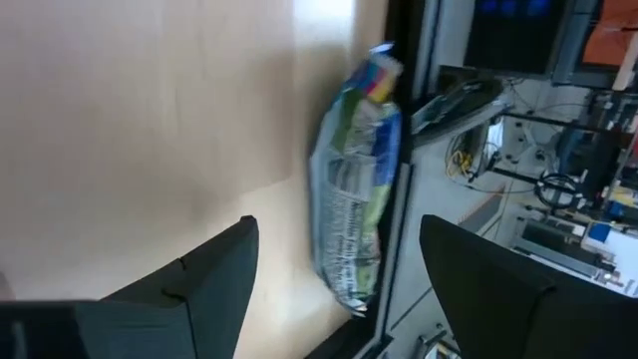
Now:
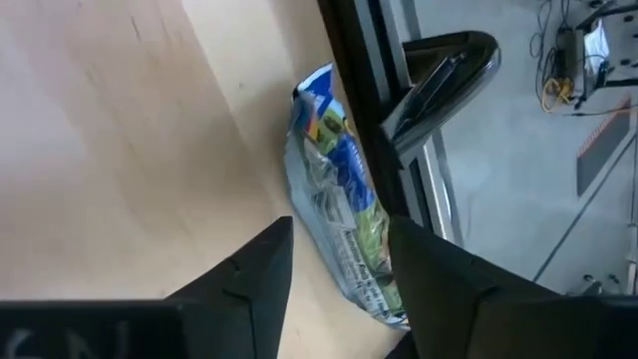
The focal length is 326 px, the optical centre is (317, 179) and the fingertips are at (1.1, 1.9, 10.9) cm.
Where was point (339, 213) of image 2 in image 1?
[357, 183]
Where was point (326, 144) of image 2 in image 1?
[383, 110]
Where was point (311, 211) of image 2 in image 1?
[320, 177]
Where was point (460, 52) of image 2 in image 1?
[474, 83]
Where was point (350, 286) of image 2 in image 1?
[325, 261]
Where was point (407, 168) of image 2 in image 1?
[408, 166]
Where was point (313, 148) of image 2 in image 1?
[370, 108]
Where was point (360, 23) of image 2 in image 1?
[422, 20]
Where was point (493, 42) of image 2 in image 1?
[500, 84]
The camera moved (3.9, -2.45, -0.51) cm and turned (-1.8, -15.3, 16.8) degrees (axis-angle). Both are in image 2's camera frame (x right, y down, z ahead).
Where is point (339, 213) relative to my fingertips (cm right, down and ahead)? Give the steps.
Match in image 1: (357, 183)
Lens distortion: small
With the camera's turn undone = (357, 183) rotated by (1.8, 15.3, -16.8) degrees = (447, 147)
Disparity in x = 447 - 339 = 108 px
Pixels from centre = 447 - 317 = 130 px
Depth = (focal length × move right - pixels from centre × move ahead) / disparity = (326 × 3.9 - 130 × (-0.51)) / 108 = (1271.4 - (-66.3)) / 108 = 1337.7 / 108 = 12.4 cm
Right of the camera = (x - centre x) × depth / focal length = (339 - 317) × 12.4 / 326 = 0.8 cm
Down from the camera = (y - centre y) × depth / focal length = (213 - 179) × 12.4 / 326 = 1.3 cm
Offset = (right, down, depth) - fingertips = (0.8, 1.3, 12.4) - (1.1, 1.9, 10.9) = (-0.3, -0.6, 1.5) cm
Between the fingers? no
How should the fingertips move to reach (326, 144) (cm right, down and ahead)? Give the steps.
Match in image 1: (383, 110)
Lens distortion: small
With the camera's turn undone = (383, 110) rotated by (1.8, 15.3, -16.8) degrees = (453, 62)
Disparity in x = 453 - 326 = 127 px
Pixels from centre = 453 - 317 = 136 px
Depth = (focal length × move right - pixels from centre × move ahead) / disparity = (326 × 3.9 - 136 × (-0.51)) / 127 = (1271.4 - (-69.36)) / 127 = 1340.76 / 127 = 10.6 cm
Right of the camera = (x - centre x) × depth / focal length = (326 - 317) × 10.6 / 326 = 0.3 cm
Down from the camera = (y - centre y) × depth / focal length = (144 - 179) × 10.6 / 326 = -1.1 cm
Offset = (right, down, depth) - fingertips = (0.3, -1.1, 10.6) - (1.1, 1.9, 10.9) = (-0.8, -3.0, -0.3) cm
Between the fingers? no
